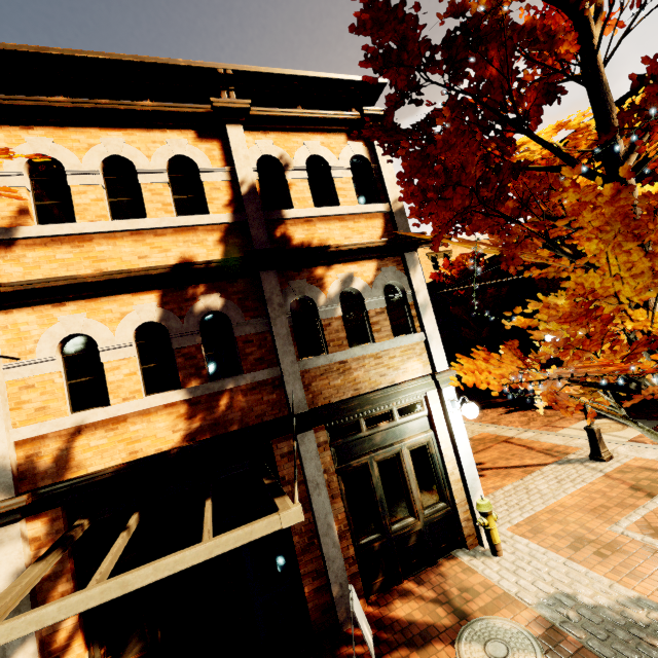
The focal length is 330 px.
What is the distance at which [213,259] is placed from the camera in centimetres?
552

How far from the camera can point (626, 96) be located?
19.1 m

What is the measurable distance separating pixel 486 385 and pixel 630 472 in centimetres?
701

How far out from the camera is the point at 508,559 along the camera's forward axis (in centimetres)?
578

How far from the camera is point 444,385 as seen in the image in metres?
6.46

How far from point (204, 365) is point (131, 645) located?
3987 mm

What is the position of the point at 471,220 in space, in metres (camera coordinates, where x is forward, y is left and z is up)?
(3.60, -1.56, 1.19)

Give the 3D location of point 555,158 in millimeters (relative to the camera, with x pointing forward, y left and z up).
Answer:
(5223, -3599, 2701)

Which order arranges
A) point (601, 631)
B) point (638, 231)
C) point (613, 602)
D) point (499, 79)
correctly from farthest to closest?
1. point (613, 602)
2. point (601, 631)
3. point (499, 79)
4. point (638, 231)

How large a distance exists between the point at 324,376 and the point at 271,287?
72.3 inches

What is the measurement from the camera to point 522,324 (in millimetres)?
3949

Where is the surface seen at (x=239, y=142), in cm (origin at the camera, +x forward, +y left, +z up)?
(598, 164, 339)

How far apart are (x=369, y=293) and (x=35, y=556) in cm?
632

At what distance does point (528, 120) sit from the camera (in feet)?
11.9

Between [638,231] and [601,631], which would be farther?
[601,631]

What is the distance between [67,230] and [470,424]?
1490cm

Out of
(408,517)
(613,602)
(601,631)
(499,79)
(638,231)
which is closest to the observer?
(638,231)

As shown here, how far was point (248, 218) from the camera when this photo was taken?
579 centimetres

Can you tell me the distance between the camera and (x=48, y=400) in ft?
15.2

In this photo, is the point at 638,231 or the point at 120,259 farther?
the point at 120,259

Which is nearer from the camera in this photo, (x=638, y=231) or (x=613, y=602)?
(x=638, y=231)

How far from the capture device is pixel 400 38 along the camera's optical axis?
2.97 m

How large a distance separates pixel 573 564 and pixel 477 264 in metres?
22.9
